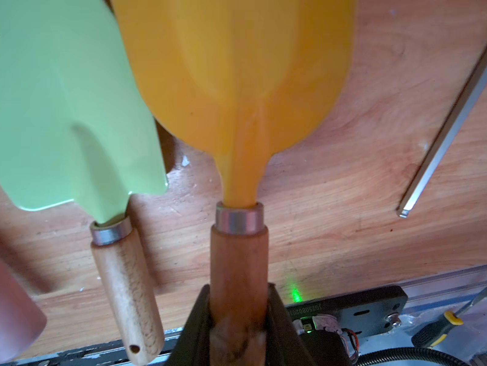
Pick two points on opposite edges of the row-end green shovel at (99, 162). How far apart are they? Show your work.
Actual size ≈ 8.2 cm
Edges: (9, 197), (158, 140)
Size in the image = √((158 - 9)² + (197 - 140)²) = 160 px
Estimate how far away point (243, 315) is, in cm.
6.8
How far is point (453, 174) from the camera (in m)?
0.133
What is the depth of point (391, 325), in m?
0.214
